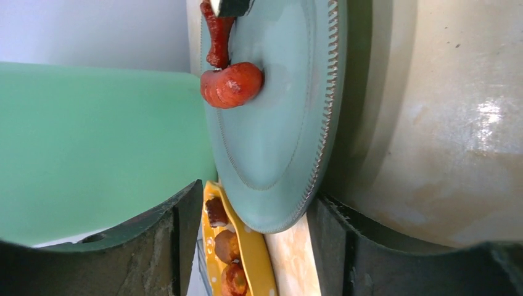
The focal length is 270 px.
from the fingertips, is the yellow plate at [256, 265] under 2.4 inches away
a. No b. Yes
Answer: a
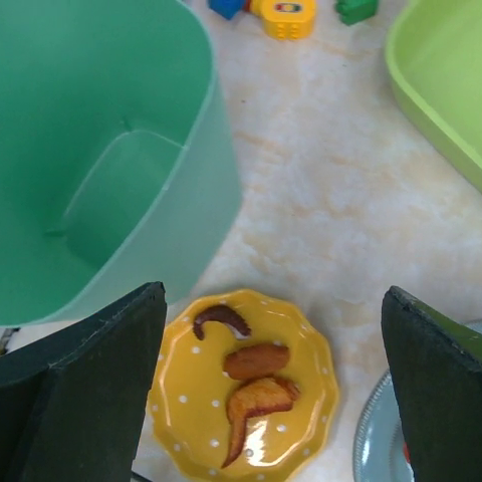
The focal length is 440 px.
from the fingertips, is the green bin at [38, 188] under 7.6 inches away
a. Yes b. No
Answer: b
